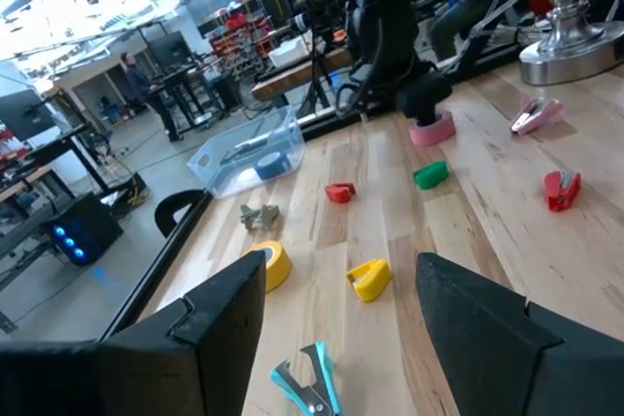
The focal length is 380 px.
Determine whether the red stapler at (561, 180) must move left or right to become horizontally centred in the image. left
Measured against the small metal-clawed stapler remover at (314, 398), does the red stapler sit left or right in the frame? right
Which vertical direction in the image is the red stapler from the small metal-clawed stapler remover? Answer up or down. up
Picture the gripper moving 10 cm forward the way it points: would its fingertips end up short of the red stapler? yes
